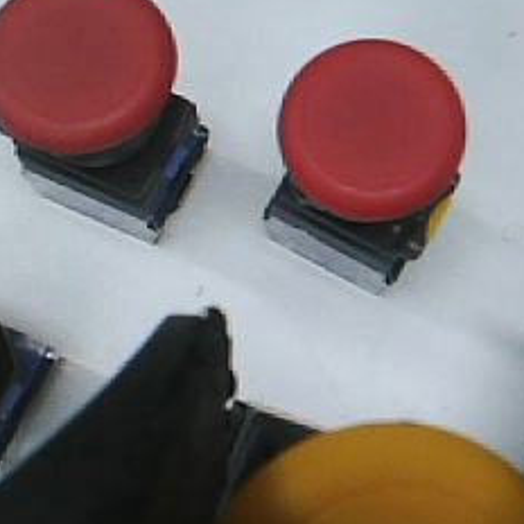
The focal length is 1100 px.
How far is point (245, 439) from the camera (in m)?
0.17
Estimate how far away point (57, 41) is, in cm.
22.0
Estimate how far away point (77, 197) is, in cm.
26.7
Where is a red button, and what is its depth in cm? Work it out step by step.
Location: (371, 123)
Opposite edges: (281, 129), (464, 129)
Size in pixels = 464 - 281 = 183 px
Physical size ≈ 3.7 cm
Distance from the camera = focal length × physical size / size in pixels = 1100 × 3.7 / 183 = 22.2 cm
